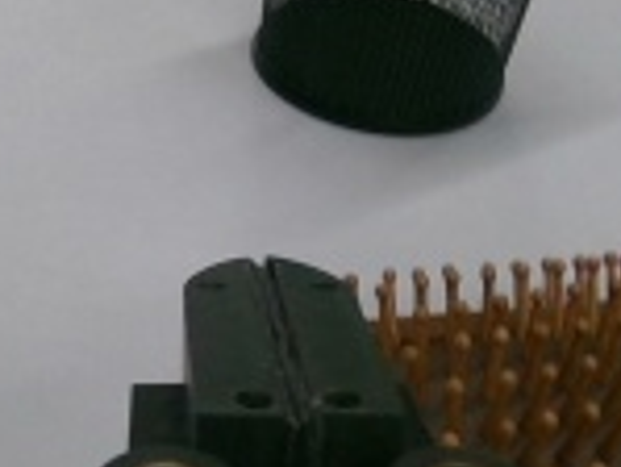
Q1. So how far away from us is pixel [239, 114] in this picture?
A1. 0.284 m.

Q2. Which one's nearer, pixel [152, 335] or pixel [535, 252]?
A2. Pixel [152, 335].

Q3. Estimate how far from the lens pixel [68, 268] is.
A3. 0.221 m.

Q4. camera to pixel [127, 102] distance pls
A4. 0.280 m.

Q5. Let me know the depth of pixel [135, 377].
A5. 0.199 m.

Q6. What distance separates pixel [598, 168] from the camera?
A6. 0.291 m.

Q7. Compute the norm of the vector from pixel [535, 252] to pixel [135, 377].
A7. 0.116 m.

